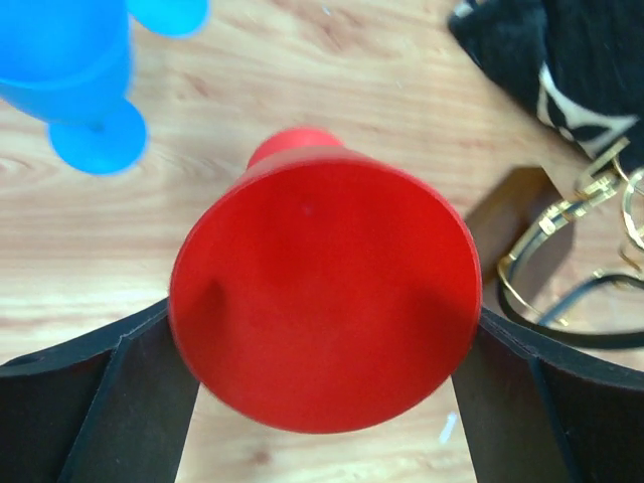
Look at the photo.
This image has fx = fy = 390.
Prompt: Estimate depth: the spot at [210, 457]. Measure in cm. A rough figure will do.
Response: 34 cm

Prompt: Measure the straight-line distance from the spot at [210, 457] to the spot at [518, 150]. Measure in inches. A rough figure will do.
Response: 20 in

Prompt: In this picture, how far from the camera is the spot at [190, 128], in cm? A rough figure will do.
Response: 36 cm

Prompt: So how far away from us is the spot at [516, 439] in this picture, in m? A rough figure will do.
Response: 0.09 m

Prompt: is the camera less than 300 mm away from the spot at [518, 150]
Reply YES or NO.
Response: NO

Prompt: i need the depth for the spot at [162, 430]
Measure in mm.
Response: 104 mm

